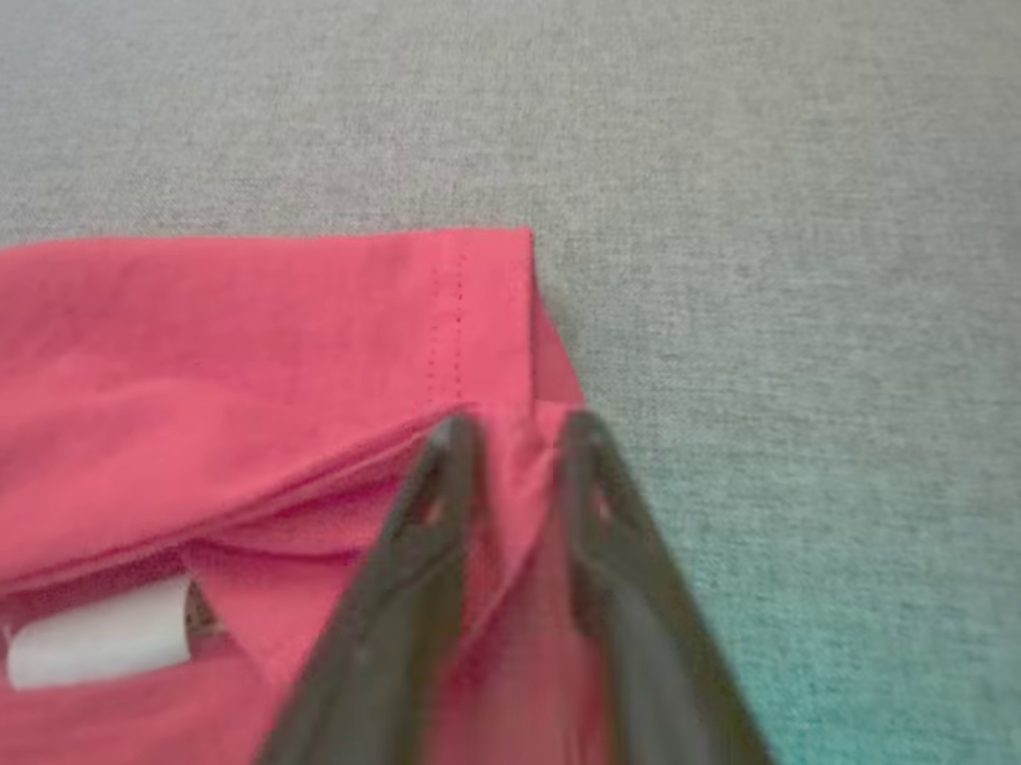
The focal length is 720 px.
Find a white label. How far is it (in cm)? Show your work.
Position in the image: (96, 649)
Endpoints: (5, 674), (209, 609)
Size in the image = √((209 − 5)² + (674 − 609)²) = 214 px
True size ≈ 3.0 cm
Depth = focal length × true size ÷ size in the image = 720 × 3.0 ÷ 214 = 10.1 cm
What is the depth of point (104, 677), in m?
0.104
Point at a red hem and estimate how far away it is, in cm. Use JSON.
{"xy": [506, 378], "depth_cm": 11.6}
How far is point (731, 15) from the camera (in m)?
0.195
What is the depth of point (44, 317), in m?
0.118
